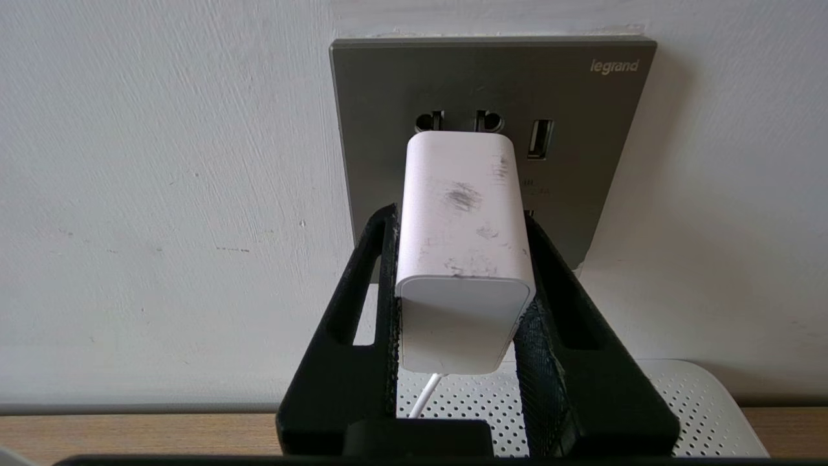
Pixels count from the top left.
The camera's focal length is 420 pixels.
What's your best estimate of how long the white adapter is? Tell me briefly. Looks like 69 mm.
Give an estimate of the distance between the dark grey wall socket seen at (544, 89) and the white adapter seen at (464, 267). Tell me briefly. 67 mm or so.
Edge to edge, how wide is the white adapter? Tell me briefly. Probably around 29 mm.
